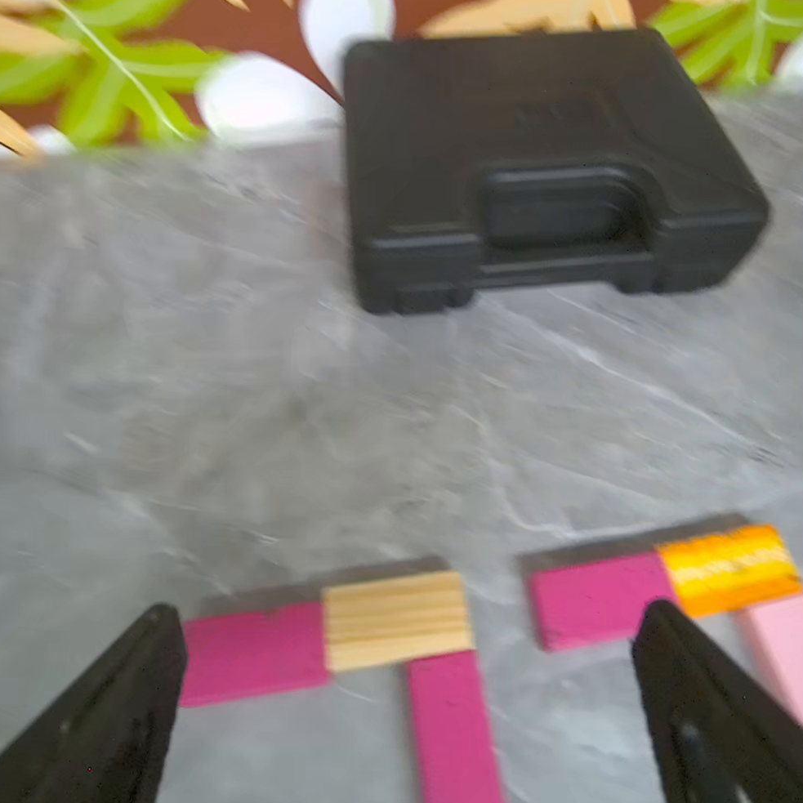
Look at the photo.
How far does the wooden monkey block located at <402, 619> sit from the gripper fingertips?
My estimate: 15.0 cm.
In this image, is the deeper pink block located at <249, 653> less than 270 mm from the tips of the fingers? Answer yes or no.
Yes.
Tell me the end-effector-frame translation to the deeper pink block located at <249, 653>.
The gripper should go 6.3 cm left, 12.3 cm down and 8.0 cm forward.
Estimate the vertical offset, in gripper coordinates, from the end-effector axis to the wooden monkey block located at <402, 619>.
Shift 11.9 cm down.
